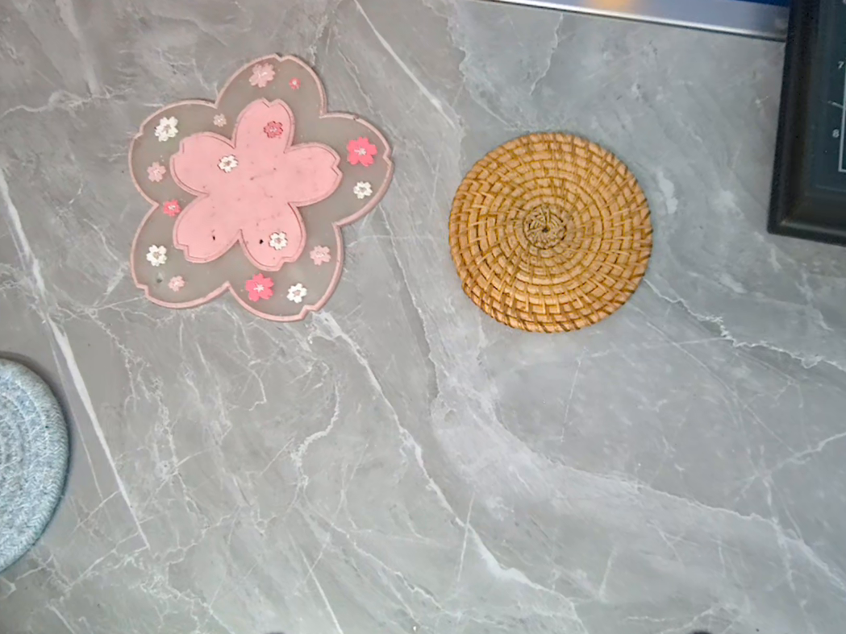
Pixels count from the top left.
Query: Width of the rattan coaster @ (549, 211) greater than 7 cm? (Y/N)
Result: Y
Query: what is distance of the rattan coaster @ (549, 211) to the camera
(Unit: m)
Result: 0.289 m or so.
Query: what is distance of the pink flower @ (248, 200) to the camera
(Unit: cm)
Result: 30.5 cm from the camera.
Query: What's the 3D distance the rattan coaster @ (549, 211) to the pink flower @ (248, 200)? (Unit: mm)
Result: Estimated: 168 mm.
